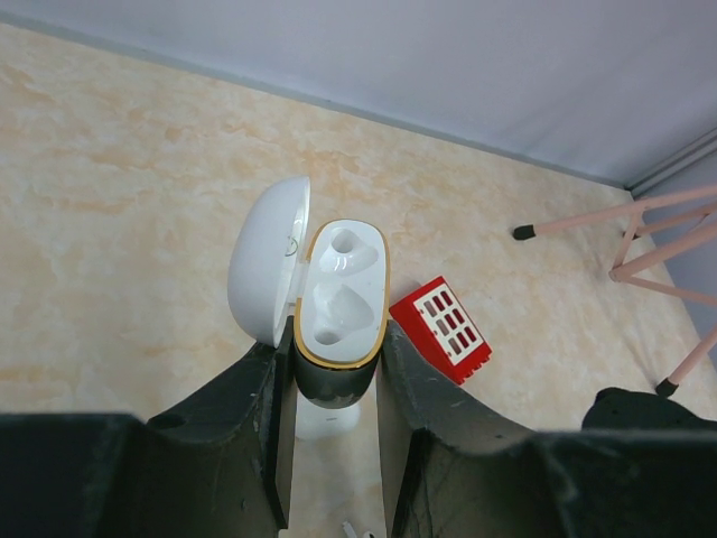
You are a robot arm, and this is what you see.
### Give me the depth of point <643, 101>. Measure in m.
around 0.768 m

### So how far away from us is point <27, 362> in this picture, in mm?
around 320 mm

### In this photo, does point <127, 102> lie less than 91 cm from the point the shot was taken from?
yes

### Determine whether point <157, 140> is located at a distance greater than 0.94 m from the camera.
no

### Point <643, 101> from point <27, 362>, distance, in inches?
around 34.2 in

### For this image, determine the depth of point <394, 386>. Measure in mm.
around 98 mm

